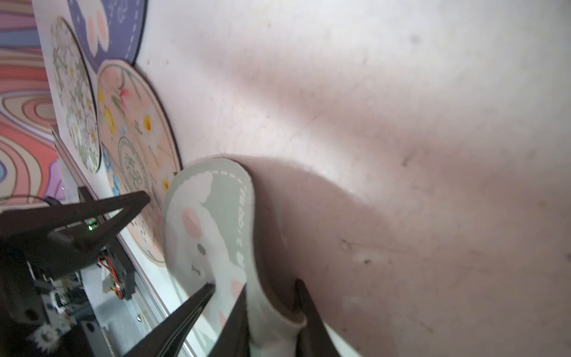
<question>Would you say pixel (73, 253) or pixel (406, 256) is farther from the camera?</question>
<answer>pixel (73, 253)</answer>
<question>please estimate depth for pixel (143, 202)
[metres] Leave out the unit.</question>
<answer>0.182</answer>
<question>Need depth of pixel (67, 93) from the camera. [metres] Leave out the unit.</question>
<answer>0.301</answer>
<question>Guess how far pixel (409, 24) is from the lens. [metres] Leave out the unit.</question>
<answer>0.053</answer>
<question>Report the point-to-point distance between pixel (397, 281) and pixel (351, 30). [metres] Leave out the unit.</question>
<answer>0.078</answer>
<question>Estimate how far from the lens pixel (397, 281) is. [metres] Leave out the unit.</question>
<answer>0.068</answer>
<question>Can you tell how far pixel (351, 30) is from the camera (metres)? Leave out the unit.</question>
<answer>0.061</answer>
